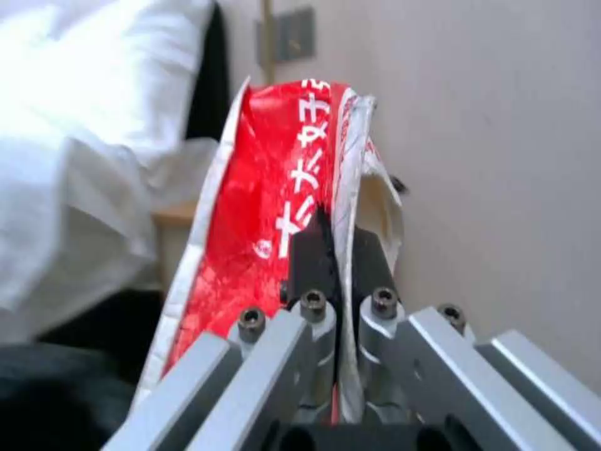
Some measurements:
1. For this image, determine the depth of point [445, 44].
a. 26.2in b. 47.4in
a
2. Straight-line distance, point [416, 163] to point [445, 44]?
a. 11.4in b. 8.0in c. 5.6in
b
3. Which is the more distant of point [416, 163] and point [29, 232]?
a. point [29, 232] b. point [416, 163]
b
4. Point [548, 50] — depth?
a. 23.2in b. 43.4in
a
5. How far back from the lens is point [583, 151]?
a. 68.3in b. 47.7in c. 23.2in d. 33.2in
c
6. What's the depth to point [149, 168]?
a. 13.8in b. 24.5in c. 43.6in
b
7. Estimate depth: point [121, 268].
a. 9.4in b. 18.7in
b
